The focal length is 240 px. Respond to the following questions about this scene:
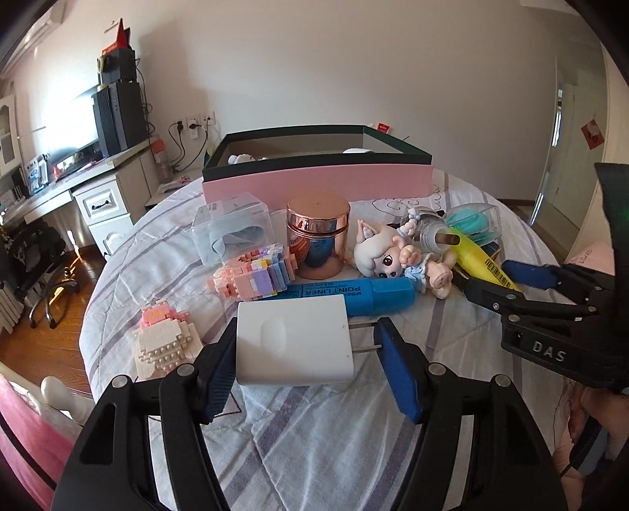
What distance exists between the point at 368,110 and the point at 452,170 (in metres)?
0.902

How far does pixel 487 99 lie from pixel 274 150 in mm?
2081

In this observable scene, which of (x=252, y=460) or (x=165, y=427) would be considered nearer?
(x=165, y=427)

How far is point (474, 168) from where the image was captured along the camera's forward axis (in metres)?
1.661

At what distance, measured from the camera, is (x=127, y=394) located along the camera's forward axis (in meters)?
0.052

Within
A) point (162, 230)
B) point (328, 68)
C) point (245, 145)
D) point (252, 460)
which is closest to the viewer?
point (252, 460)

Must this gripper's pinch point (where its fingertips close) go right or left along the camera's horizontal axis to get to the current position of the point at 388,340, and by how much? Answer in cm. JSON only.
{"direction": "right", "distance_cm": 3.4}

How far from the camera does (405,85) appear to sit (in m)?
1.192

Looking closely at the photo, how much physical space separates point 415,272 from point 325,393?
0.311ft

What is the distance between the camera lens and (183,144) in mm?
1166

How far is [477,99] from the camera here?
126.2cm

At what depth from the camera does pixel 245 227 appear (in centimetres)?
17.9

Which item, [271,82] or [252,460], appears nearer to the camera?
[252,460]

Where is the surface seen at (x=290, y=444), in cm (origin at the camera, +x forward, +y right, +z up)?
(8.8, -0.9, -8.6)

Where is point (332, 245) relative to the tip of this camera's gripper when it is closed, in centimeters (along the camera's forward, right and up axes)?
(4.2, 1.7, 4.4)

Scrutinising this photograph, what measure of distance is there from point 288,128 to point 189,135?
42.55 inches

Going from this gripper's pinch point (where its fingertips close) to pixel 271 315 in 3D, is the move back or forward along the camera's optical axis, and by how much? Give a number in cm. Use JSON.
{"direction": "back", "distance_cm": 2.7}

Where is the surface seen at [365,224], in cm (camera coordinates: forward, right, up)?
(16.0, 3.9, 2.3)

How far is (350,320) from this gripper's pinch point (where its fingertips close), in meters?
0.031

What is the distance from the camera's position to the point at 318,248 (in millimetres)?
170

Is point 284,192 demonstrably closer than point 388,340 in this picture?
No

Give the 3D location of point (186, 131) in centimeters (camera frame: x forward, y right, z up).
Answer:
(112.7, -70.5, 73.6)

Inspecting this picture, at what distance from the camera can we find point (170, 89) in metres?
0.954

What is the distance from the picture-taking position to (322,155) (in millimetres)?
244

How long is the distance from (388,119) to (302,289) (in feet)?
5.212

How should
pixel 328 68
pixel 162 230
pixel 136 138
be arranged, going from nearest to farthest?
pixel 162 230 < pixel 136 138 < pixel 328 68

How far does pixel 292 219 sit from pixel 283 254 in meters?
0.026
